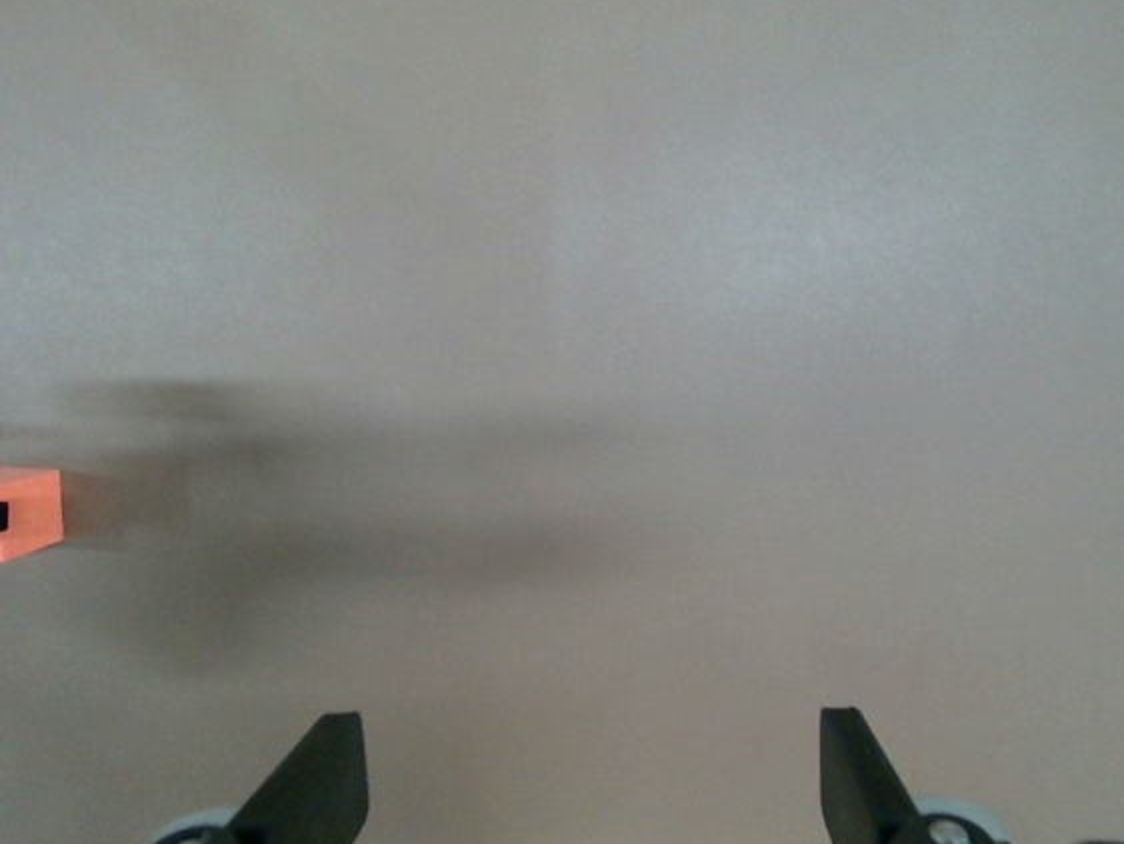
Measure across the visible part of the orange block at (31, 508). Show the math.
True size ≈ 6.4 cm
Endpoints: (31, 470), (31, 550)
Apparent size = 550 − 470 = 80 px
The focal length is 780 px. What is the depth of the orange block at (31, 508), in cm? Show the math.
Depth = focal length × true size ÷ apparent size = 780 × 6.4 ÷ 80 = 62.4 cm
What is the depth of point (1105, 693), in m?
0.639
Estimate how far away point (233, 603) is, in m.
0.649
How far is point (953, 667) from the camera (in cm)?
63.9
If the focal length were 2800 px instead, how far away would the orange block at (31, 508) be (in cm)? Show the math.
Depth = focal length × true size ÷ apparent size = 2800 × 6.4 ÷ 80 = 224.0 cm
